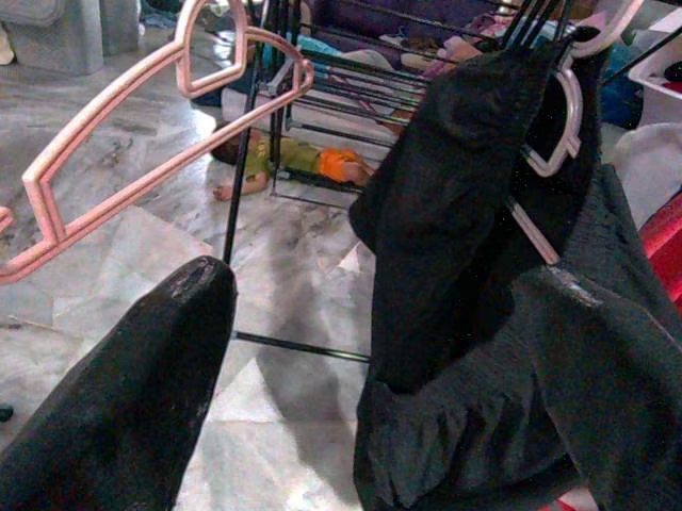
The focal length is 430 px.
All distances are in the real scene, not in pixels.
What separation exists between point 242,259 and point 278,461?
19.23 inches

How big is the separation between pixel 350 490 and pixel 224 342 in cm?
73.2

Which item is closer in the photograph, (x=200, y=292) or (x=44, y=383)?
(x=200, y=292)

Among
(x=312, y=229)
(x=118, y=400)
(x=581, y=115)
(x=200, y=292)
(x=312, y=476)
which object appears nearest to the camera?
(x=118, y=400)

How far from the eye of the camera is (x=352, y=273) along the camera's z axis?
1.094 metres

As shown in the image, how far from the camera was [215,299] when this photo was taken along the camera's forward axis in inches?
3.36

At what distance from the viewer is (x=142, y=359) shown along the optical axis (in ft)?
0.212

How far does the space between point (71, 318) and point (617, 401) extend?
970 millimetres

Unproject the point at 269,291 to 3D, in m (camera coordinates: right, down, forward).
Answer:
(-0.163, 0.093, 0.987)

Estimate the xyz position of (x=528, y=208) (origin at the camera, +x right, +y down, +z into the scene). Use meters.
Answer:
(0.152, -0.034, 0.350)

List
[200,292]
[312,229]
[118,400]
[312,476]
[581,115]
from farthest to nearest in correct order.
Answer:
[312,229]
[312,476]
[581,115]
[200,292]
[118,400]

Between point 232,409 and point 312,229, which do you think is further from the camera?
point 312,229

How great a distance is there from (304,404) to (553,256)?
616mm

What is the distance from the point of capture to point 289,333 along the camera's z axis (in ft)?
2.974

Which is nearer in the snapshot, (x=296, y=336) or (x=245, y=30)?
(x=245, y=30)

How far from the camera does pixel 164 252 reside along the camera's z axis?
1.030m

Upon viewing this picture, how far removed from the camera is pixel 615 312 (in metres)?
0.075

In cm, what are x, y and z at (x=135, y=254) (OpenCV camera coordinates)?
(-47.7, 1.1, 100.5)

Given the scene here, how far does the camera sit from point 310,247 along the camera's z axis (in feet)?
3.751

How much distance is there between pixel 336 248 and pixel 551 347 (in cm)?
107.7

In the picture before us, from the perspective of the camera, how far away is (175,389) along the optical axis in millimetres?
69

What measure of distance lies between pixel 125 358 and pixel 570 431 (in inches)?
3.04

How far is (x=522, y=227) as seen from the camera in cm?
35.1
